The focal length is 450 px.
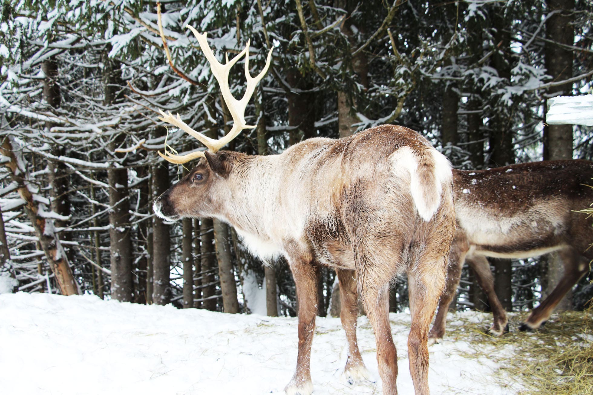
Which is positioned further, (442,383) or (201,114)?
(201,114)

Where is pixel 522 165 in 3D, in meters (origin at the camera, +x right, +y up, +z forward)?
(2.69, 0.39, 5.34)

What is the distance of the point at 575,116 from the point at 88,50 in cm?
937

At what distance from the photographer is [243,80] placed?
707cm

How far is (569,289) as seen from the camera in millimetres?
5039

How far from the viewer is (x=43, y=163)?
11.8 m

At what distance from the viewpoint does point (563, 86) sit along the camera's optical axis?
728 centimetres

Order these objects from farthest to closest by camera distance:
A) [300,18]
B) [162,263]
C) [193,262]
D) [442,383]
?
[193,262] → [162,263] → [300,18] → [442,383]

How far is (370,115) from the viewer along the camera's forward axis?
7.47 meters

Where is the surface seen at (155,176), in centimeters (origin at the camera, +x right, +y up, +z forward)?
(-314, 46, 999)

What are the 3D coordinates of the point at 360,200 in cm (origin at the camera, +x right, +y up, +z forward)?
(44, -2, 313)

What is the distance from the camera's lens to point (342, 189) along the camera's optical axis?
10.9 ft

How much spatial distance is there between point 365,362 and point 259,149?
14.3 feet

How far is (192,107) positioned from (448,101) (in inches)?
202

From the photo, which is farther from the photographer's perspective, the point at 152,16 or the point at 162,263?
the point at 162,263

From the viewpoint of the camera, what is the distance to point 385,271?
3.02 m

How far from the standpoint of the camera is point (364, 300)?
10.1 ft

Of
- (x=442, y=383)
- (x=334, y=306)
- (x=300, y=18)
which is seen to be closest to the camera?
(x=442, y=383)

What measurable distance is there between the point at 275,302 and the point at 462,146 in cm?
539

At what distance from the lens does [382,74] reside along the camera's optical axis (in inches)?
380

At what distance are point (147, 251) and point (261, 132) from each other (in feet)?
20.8

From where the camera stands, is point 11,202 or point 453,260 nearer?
point 453,260

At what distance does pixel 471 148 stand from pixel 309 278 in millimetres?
7292
